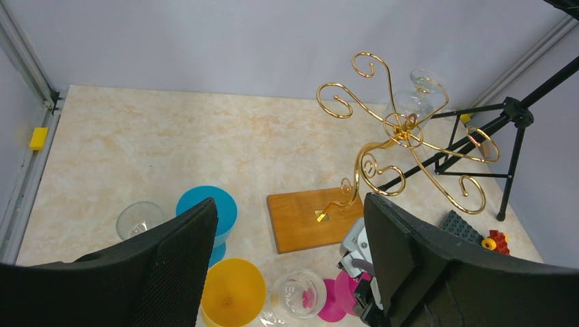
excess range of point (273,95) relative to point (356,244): 51.8 cm
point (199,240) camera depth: 11.7 cm
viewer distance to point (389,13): 65.3 cm
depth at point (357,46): 71.4 cm
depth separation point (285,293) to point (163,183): 20.4 cm
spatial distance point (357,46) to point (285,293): 58.6 cm
